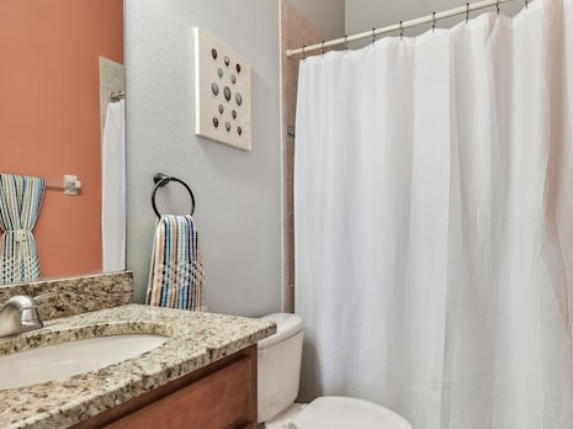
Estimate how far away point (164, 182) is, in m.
1.128
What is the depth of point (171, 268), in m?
1.069
